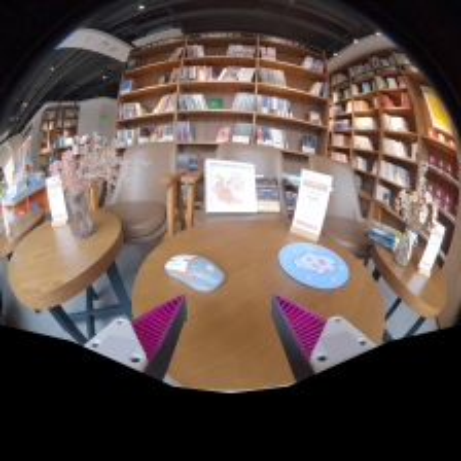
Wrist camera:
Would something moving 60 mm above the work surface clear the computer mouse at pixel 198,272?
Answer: yes
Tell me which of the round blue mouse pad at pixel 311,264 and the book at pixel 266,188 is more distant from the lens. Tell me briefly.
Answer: The book, by depth.
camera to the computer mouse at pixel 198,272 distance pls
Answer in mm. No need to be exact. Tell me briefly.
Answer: About 337 mm.
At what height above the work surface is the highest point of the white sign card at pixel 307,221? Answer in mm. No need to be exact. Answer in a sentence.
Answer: Its top is 200 mm up.
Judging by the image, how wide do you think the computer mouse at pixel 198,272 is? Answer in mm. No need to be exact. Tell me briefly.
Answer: Best guess: 63 mm.
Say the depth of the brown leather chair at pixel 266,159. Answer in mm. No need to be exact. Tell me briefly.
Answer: 1090 mm from the camera.
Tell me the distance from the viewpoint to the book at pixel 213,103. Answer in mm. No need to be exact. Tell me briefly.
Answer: 1724 mm from the camera.
